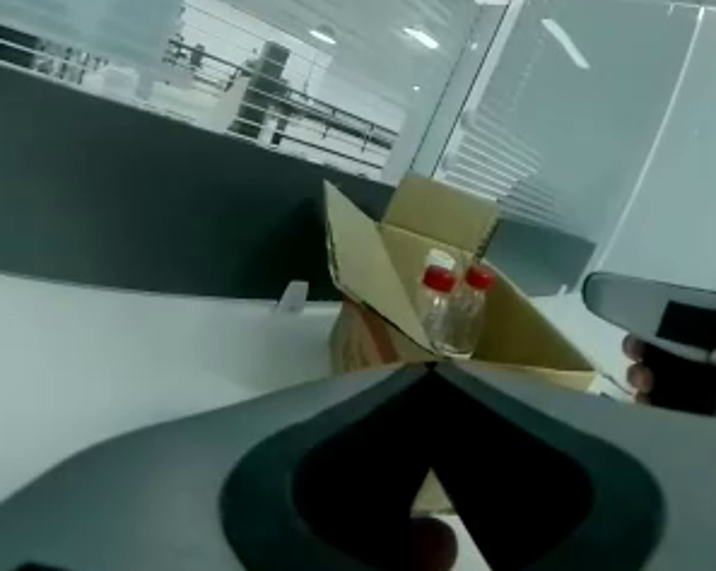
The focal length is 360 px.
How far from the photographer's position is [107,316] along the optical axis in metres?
0.444

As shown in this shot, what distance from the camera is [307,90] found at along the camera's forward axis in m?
0.511

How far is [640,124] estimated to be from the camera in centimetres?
107.1

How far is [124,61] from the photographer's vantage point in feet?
1.260

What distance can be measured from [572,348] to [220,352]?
1.412 feet

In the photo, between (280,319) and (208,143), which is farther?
(280,319)

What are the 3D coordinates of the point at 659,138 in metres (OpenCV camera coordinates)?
(1.356, -0.595, 1.198)

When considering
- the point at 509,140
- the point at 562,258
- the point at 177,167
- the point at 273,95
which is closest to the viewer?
the point at 177,167

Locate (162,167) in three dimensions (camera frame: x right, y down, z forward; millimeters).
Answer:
(-245, -132, 419)

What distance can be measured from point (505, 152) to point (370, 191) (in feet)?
1.326

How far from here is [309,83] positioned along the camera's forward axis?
50.4 centimetres

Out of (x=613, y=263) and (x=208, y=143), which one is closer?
(x=208, y=143)

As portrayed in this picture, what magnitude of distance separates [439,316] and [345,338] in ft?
0.553

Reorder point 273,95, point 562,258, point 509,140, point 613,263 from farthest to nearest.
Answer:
1. point 613,263
2. point 562,258
3. point 509,140
4. point 273,95

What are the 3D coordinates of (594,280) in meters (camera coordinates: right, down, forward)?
(0.123, 0.003, 0.170)

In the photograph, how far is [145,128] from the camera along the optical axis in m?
0.382

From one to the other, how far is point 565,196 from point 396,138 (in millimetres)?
702

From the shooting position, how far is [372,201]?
59.3cm

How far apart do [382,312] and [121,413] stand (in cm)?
30.1

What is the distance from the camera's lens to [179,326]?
495 mm

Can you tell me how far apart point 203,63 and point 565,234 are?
3.743 ft

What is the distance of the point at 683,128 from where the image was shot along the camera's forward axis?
1109mm

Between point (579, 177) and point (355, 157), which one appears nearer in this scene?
point (355, 157)
